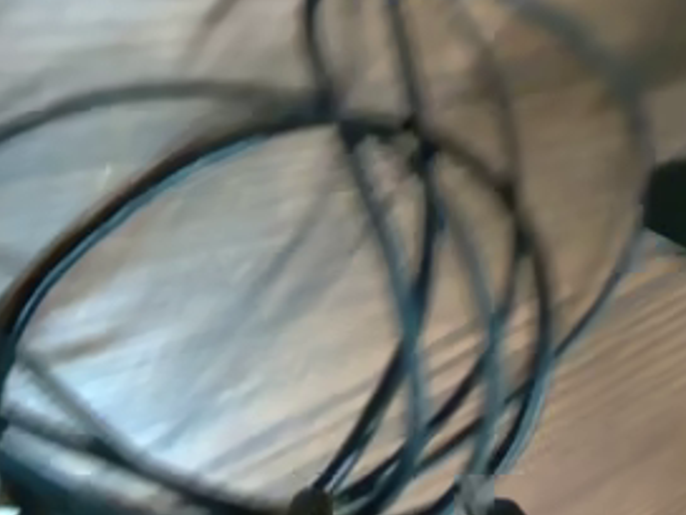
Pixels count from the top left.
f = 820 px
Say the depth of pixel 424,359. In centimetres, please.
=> It's roughly 28.5 centimetres from the lens.
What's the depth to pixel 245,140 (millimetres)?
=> 221 millimetres or so.
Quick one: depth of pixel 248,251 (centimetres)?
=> Somewhere near 23.5 centimetres.
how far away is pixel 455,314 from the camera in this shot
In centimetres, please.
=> Maybe 28.4 centimetres.
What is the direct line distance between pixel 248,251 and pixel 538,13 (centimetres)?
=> Looks like 11.4 centimetres.
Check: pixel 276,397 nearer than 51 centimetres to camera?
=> Yes
